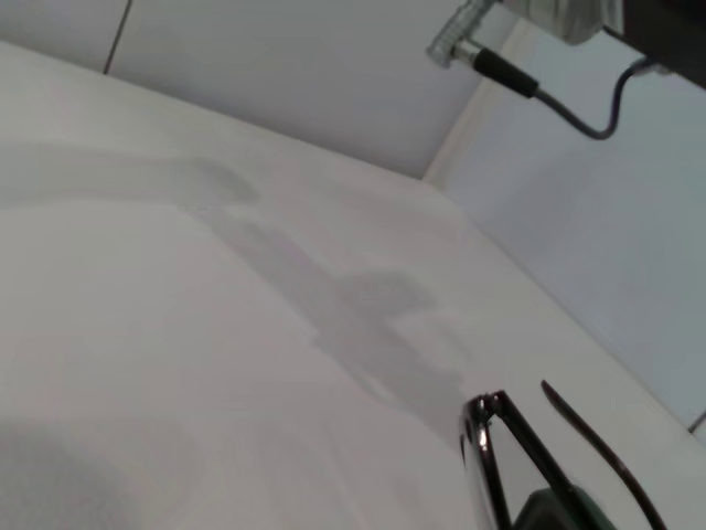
Along the viewing direction, how far away is the surface at (521, 377)?
1. 48 cm
2. 32 cm
1. 48 cm
Along the viewing direction, how far away is the surface at (36, 410)?
1. 24 cm
2. 16 cm
1. 24 cm
Along the viewing direction, how far away is the surface at (282, 50)?
1. 101 cm
2. 174 cm
3. 59 cm
3. 59 cm
Along the viewing direction, how far away is the surface at (124, 29)?
1. 113 cm
2. 245 cm
3. 52 cm
4. 533 cm
3. 52 cm
